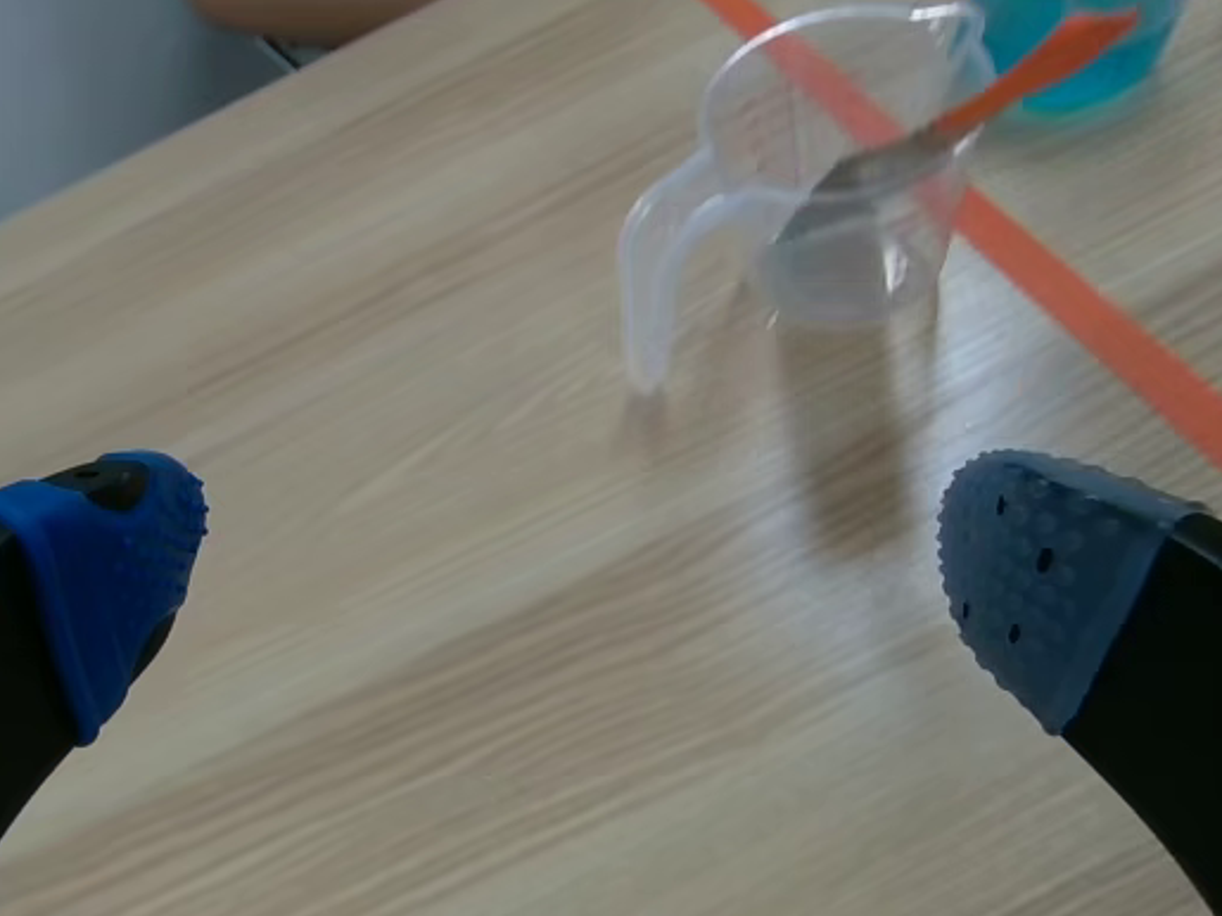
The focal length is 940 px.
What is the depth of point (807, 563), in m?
0.32
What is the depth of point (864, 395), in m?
0.35
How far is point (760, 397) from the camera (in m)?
0.36
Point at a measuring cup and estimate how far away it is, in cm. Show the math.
Location: (836, 79)
Endpoints: (758, 36), (843, 325)
Apparent span = sqrt((843 - 758)^2 + (325 - 36)^2) = 301 px
Physical span ≈ 11.2 cm
Depth = focal length * physical span / apparent span = 940 * 11.2 / 301 = 35.0 cm
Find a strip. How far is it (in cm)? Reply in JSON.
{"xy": [1099, 326], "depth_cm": 33.6}
